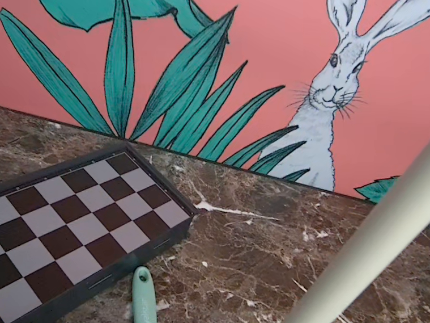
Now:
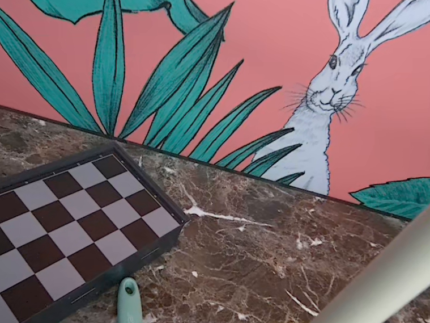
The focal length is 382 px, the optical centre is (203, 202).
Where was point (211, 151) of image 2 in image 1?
[218, 150]
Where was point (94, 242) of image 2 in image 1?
[109, 232]
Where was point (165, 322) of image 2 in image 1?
[177, 308]
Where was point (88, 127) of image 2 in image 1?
[101, 129]
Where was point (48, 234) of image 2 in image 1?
[66, 225]
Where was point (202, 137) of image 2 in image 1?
[210, 136]
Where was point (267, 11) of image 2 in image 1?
[269, 13]
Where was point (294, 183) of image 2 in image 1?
[300, 179]
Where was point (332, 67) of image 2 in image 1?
[333, 65]
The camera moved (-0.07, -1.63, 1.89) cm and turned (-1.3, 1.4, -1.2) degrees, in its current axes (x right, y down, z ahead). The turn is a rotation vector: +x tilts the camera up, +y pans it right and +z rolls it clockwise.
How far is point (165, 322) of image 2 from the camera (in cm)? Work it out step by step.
In image 1: (177, 308)
Lens distortion: small, but non-square pixels can throw off triangulation
Depth ≈ 34.3 cm
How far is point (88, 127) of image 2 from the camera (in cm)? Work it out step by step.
In image 1: (101, 129)
Lens distortion: small, but non-square pixels can throw off triangulation
Depth ≈ 51.4 cm
